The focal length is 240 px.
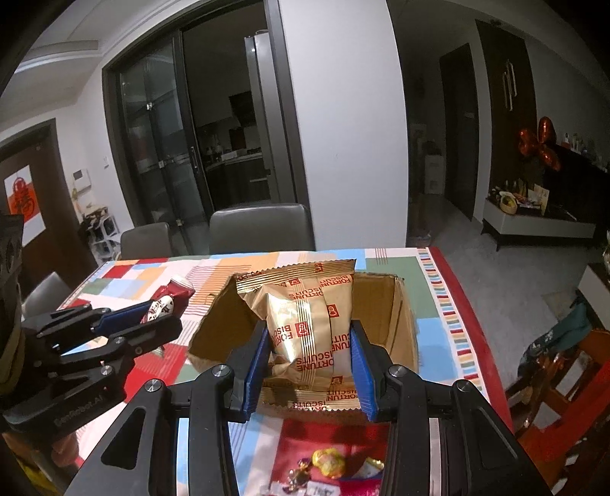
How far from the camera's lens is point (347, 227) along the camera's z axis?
141.7 cm

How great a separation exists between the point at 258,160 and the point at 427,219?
2.381 metres

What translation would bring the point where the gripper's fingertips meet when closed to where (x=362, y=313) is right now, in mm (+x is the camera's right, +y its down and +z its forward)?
(75, 34, 190)

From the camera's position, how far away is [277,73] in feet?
3.138

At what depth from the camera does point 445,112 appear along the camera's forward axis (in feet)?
7.652

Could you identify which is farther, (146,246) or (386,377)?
(146,246)

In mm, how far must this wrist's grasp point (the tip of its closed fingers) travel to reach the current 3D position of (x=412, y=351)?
118

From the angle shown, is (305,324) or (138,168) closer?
(305,324)

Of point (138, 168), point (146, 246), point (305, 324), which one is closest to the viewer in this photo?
point (305, 324)

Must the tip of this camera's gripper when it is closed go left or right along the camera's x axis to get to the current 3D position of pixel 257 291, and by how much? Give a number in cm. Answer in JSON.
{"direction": "left", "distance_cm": 2.7}

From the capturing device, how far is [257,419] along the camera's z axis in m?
0.278

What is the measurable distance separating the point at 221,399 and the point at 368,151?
1307 millimetres

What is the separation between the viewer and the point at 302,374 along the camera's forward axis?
0.095 metres

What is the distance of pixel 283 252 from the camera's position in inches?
26.02

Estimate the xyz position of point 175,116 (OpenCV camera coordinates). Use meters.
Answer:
(-0.921, -1.019, 1.211)

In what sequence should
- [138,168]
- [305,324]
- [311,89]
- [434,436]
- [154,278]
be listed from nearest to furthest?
[305,324] < [434,436] < [154,278] < [311,89] < [138,168]

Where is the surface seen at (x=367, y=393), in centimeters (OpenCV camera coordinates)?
(2.1, 4.7, 7.3)

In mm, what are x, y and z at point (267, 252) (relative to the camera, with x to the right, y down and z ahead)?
(-129, -34, 733)

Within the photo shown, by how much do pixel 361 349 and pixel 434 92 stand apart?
3.692 meters

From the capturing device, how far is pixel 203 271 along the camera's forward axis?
2.108 ft

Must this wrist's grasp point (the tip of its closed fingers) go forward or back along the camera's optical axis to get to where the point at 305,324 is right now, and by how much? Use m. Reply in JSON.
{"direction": "back", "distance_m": 0.028}

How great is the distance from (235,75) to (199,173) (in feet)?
7.837

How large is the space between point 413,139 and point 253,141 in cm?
246.9

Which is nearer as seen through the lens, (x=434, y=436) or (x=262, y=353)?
(x=262, y=353)

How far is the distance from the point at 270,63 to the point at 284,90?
272 mm

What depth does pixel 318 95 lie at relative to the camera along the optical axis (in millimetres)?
1008

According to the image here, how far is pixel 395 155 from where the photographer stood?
1.129 m
